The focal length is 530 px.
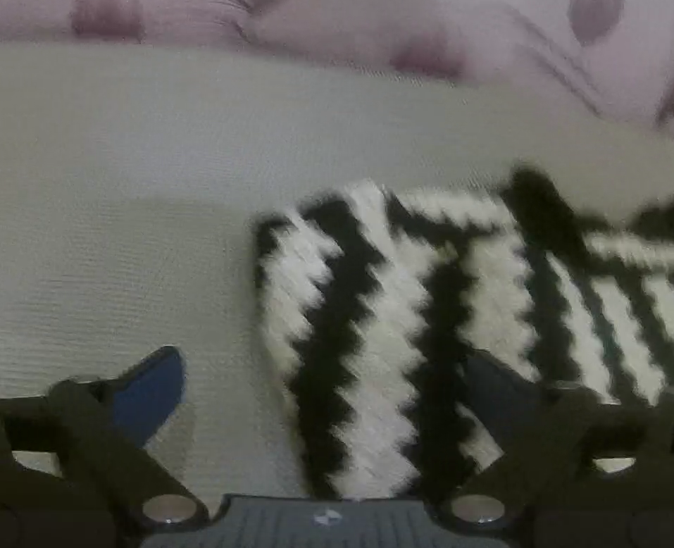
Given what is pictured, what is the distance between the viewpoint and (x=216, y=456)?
0.579 ft

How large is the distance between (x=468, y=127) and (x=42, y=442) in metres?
0.36

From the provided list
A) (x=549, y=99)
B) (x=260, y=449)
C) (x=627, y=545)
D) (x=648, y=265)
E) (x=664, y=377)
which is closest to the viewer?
(x=627, y=545)

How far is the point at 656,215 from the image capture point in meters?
0.33

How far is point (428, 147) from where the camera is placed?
1.127 ft

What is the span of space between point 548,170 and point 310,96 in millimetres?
182

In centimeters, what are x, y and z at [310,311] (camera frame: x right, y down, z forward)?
(-1.0, 1.5, 20.8)

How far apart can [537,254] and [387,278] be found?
0.296 ft

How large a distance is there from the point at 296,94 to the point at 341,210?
0.476 ft

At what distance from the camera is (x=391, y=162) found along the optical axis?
0.32m

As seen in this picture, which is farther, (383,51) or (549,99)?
(549,99)

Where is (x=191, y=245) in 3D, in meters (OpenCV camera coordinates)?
(-0.068, -0.013, 0.243)

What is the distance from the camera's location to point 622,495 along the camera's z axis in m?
0.06

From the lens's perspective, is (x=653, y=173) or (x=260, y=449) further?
(x=653, y=173)

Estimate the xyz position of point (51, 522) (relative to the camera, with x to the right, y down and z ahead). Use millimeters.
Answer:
(-37, 33, 56)

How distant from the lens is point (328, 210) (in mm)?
252

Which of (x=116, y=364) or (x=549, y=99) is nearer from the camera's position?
(x=116, y=364)

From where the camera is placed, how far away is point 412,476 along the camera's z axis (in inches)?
6.57

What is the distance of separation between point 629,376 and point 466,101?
0.27m

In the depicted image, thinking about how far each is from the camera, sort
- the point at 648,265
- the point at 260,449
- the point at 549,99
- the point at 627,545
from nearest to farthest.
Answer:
the point at 627,545 → the point at 260,449 → the point at 648,265 → the point at 549,99

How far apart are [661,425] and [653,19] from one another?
1.518ft

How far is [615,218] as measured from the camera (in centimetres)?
33.6

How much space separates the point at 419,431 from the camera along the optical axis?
0.585ft
